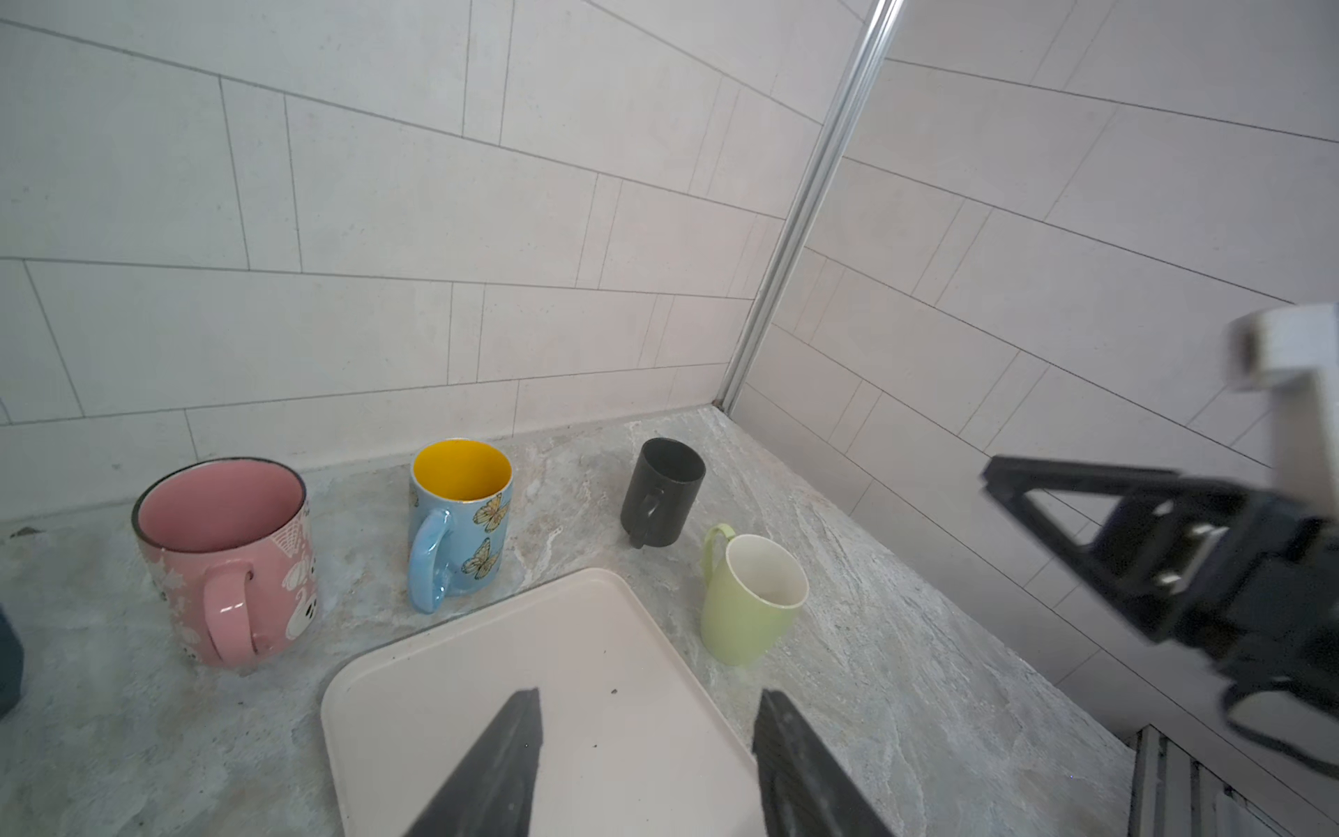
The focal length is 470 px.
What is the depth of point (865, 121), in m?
0.719
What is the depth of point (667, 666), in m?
0.444
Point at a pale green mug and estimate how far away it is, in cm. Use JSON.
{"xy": [754, 602], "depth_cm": 40.6}
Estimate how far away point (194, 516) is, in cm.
32.7
